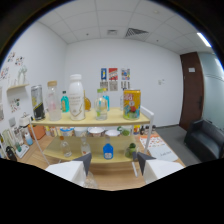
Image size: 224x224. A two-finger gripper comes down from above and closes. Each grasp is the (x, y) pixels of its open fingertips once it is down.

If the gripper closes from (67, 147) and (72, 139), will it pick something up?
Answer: No

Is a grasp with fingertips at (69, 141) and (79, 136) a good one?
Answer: No

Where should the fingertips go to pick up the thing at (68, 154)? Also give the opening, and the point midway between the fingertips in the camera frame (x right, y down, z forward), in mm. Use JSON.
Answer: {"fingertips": [[58, 145], [69, 140]], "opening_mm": 56, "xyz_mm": [-197, 125, 303]}

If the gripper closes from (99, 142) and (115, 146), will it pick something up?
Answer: Yes

